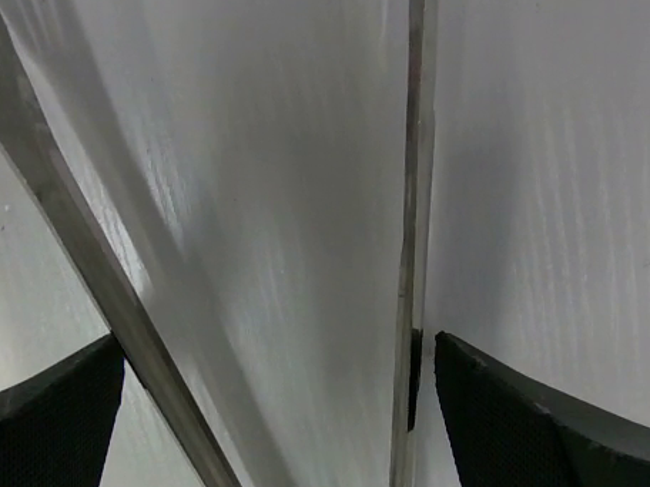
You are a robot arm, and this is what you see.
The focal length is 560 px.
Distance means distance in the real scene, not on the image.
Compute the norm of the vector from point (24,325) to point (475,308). About 126mm
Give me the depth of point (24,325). About 151mm
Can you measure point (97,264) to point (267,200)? About 50mm
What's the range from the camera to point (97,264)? About 147mm
